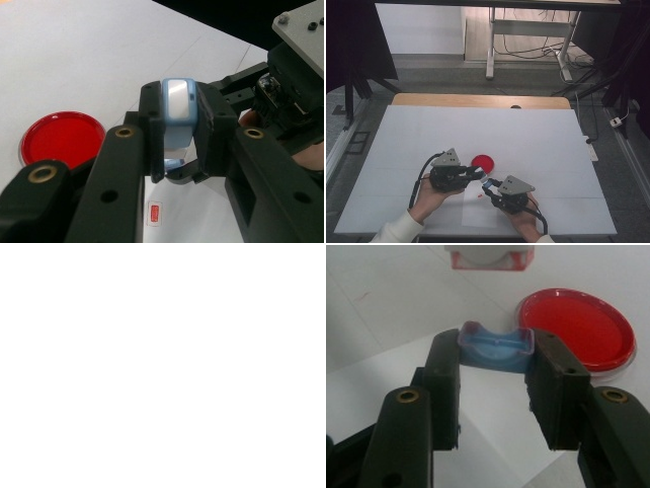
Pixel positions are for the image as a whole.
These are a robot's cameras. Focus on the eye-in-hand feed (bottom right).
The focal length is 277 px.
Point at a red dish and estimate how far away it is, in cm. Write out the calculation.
Position in the image: (578, 329)
Opposite edges: (532, 294), (631, 360)
Size in pixels = sqrt((631 - 532)**2 + (360 - 294)**2) = 119 px
True size ~ 7.6 cm
Depth = focal length * true size / size in pixels = 277 * 7.6 / 119 = 17.7 cm
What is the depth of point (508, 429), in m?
0.14
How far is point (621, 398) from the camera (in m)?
0.07
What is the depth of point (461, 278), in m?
0.23
